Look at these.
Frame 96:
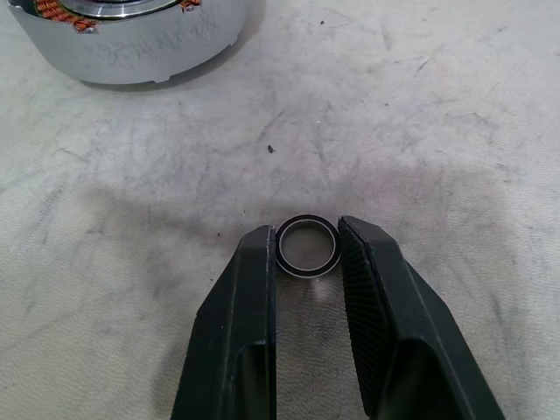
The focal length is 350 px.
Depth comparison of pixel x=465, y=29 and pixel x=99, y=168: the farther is pixel x=465, y=29.
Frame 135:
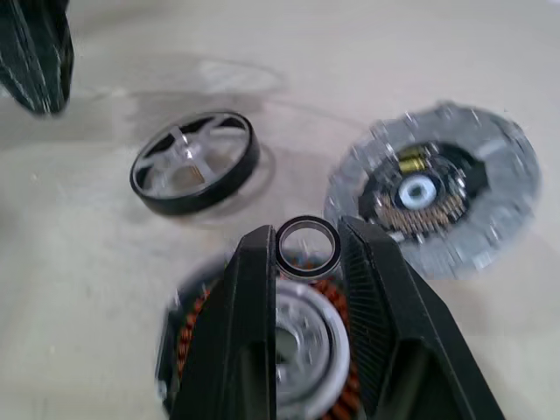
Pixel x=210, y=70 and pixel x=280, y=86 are 8 cm apart.
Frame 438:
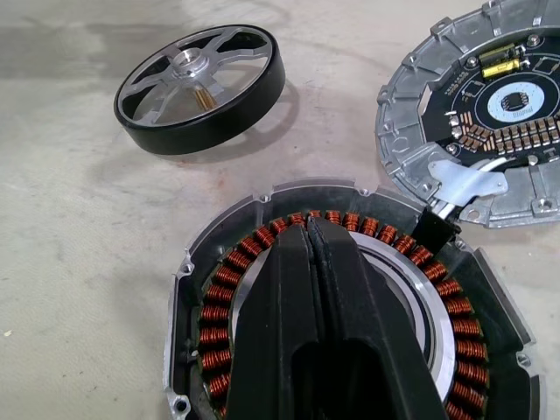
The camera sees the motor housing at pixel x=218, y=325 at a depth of 9 cm.
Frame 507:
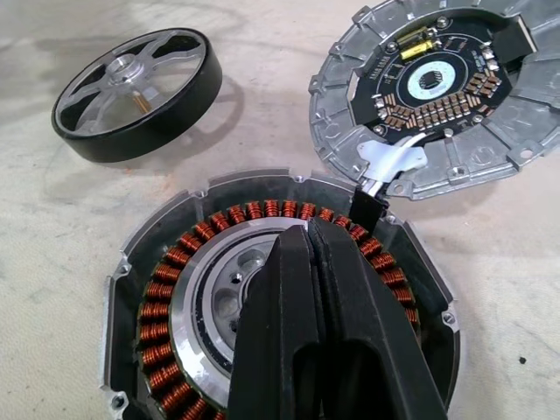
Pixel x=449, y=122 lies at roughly 11 cm from the camera.
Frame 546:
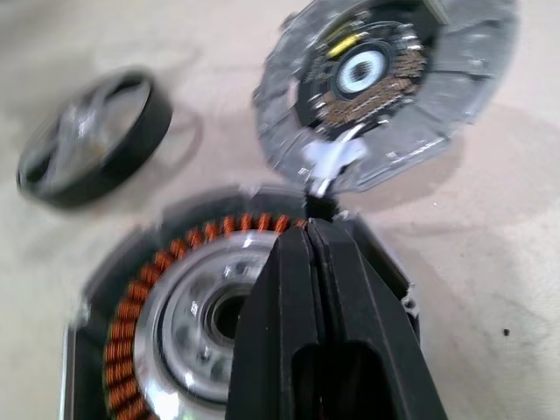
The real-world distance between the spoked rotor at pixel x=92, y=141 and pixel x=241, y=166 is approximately 7 cm.
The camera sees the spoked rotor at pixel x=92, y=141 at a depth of 16 cm.
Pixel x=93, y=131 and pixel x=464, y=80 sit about 15 cm from each other.
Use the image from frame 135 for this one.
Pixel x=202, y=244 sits 20 cm from the camera.
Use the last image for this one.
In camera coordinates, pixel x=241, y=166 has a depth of 17 cm.
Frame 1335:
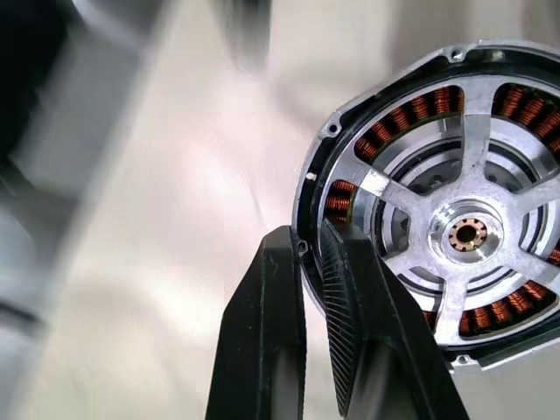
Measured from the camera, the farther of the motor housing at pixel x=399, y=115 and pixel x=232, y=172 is pixel x=232, y=172.
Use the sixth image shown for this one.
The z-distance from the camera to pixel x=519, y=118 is 9 cm.
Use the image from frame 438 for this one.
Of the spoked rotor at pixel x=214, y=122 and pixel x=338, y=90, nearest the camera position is the spoked rotor at pixel x=214, y=122.
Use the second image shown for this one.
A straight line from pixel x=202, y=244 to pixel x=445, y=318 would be 15 cm long.
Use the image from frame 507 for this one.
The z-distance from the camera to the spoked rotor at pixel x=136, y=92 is 15 cm.
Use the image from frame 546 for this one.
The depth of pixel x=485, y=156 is 15 cm.
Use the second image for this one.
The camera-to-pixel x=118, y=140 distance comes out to 27 cm.
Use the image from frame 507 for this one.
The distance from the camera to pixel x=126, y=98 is 15 cm.
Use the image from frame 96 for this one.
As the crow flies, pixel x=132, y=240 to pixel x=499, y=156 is 13 cm.
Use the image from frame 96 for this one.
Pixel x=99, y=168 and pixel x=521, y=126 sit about 16 cm from each other.
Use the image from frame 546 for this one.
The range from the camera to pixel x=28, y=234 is 16 cm.
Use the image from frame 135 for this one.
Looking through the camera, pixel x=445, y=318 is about 6 cm away.
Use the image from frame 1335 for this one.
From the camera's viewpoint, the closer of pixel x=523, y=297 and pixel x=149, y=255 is pixel x=523, y=297.
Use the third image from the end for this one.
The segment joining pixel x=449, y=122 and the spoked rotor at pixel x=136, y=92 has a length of 13 cm.
